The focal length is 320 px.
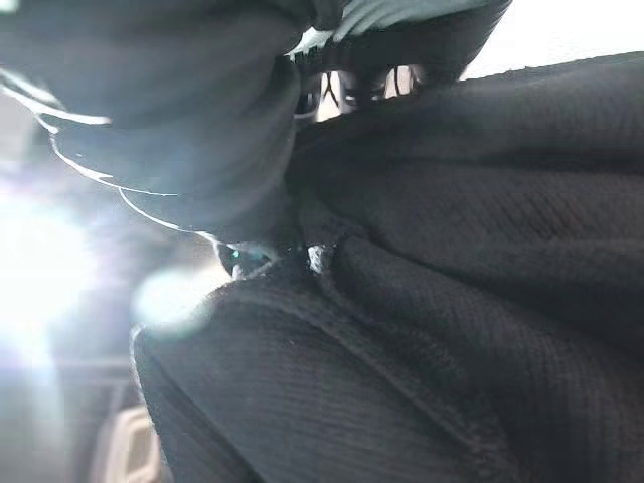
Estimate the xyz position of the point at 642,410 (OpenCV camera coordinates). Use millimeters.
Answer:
(56, 26, 53)

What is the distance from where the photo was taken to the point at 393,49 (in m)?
0.070

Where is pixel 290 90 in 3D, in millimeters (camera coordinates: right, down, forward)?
(-3, -30, 57)

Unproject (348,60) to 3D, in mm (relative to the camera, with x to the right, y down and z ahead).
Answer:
(9, -46, 76)

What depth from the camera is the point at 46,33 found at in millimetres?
27

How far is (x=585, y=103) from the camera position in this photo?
0.052 metres

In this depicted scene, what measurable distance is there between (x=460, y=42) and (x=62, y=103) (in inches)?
3.04

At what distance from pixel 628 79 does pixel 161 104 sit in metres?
0.071

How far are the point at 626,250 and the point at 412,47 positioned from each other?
55mm

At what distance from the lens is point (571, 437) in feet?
0.126

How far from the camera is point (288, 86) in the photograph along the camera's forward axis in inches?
2.26

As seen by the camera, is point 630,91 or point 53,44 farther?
point 630,91

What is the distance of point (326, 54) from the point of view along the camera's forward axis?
0.247 ft

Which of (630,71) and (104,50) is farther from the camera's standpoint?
(630,71)

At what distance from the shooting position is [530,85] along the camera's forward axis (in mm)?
58

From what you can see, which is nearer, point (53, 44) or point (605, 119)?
point (53, 44)

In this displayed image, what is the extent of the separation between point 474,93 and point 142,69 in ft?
0.192

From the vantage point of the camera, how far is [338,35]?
0.225 ft

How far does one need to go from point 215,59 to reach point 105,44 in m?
0.013

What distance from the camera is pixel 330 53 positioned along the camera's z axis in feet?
0.245
